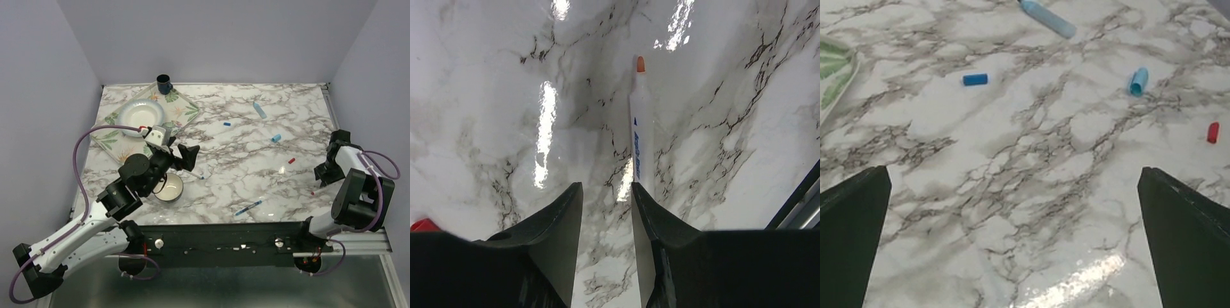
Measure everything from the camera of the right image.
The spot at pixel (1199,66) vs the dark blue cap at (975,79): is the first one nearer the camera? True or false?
False.
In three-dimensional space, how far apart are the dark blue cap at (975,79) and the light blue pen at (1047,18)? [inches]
Approximately 6.8 inches.
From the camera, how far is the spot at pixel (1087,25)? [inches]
Approximately 26.8 inches.
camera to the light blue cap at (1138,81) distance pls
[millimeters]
Approximately 603 millimeters.
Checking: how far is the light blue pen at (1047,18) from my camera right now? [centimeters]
Approximately 65.9 centimeters.
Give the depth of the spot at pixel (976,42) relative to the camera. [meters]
Approximately 0.611 meters.
